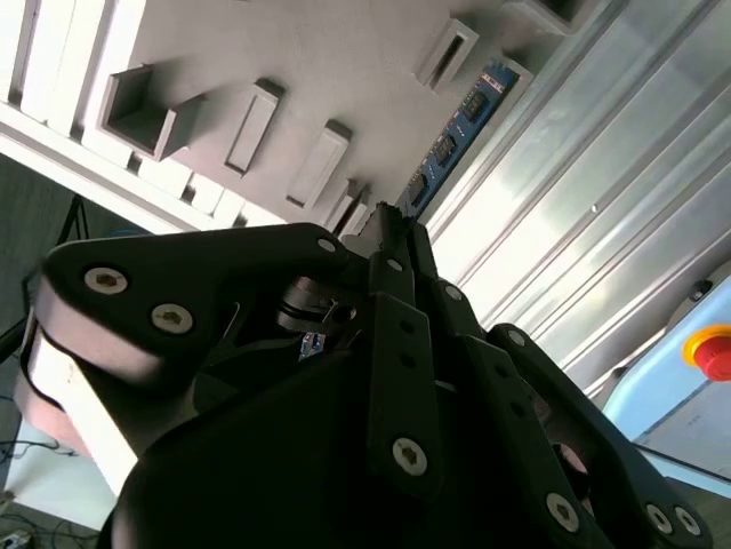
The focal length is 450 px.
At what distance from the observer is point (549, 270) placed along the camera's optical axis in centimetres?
32.6

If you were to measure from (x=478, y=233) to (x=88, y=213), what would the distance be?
125.7cm

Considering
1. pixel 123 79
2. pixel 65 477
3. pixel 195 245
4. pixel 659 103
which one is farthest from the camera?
pixel 65 477

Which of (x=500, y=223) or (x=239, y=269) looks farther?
(x=500, y=223)

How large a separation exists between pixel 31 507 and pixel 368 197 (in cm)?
239.4

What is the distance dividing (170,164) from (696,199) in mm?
348

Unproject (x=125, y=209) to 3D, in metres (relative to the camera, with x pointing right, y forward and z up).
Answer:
(-0.170, 0.321, 0.043)

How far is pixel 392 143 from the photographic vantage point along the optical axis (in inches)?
11.02

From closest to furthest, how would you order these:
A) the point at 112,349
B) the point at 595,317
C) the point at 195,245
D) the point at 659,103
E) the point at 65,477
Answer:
the point at 112,349
the point at 195,245
the point at 659,103
the point at 595,317
the point at 65,477

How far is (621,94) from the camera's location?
26.3 centimetres

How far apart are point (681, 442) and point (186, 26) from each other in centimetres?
46.4

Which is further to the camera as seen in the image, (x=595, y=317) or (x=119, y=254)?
(x=595, y=317)

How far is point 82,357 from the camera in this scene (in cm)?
7.2

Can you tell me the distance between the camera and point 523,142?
280mm

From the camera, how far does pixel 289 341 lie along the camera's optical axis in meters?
0.11

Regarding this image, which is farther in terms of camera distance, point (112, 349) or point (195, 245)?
point (195, 245)

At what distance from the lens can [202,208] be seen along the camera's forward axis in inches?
12.54

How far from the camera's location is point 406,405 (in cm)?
7.6

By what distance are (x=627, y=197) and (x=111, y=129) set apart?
12.52 inches

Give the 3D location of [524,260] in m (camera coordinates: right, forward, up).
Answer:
(0.115, 0.323, 0.008)

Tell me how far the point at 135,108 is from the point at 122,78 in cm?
2.9

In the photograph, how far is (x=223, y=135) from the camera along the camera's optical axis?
28.3 centimetres

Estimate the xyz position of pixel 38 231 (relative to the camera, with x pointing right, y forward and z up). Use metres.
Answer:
(-0.948, 1.302, 0.114)
